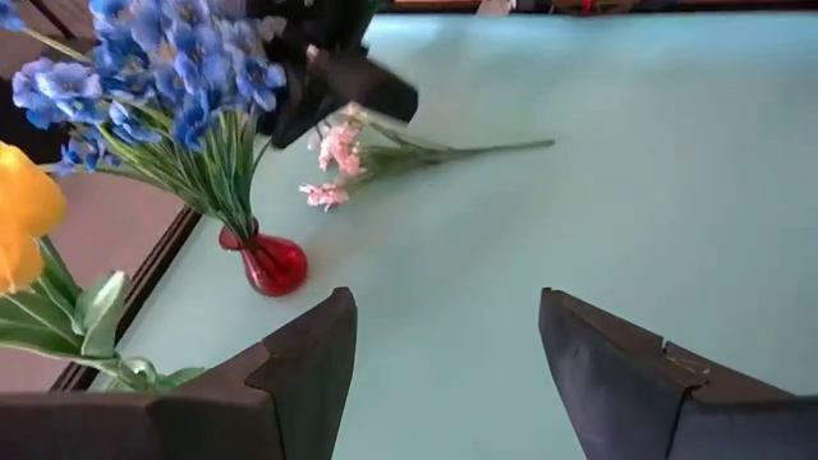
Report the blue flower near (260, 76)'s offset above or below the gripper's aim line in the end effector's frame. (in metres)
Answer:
Up: 0.060 m
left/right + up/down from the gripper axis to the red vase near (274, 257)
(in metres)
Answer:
Left: 0.159 m, down: 0.119 m
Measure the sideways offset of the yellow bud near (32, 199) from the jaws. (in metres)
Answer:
Left: 0.181 m
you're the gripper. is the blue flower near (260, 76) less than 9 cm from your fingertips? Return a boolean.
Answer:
False
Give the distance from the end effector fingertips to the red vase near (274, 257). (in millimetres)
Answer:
About 368 mm
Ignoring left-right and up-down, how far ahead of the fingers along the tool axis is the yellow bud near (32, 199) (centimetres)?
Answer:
About 8.0 cm
